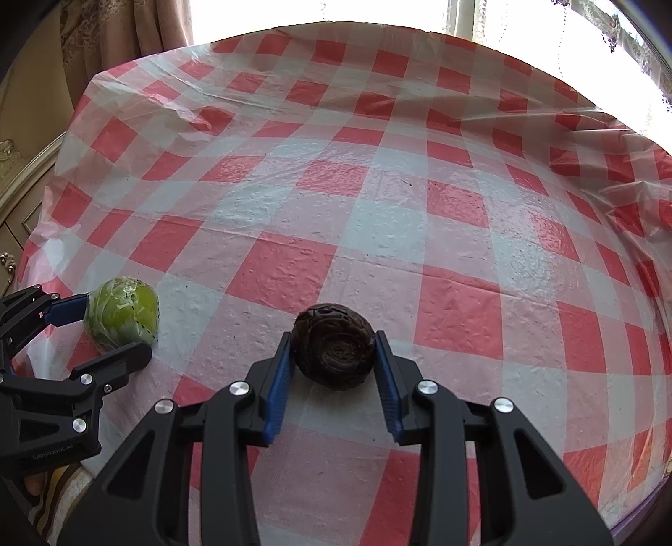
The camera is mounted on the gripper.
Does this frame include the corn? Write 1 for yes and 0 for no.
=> 0
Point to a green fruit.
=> (122, 316)
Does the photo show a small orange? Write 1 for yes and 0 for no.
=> 0
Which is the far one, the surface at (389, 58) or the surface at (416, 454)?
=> Given the surface at (389, 58) and the surface at (416, 454), the farther one from the lens is the surface at (389, 58).
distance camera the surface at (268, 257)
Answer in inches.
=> The distance from the camera to the surface at (268, 257) is 6.6 in.
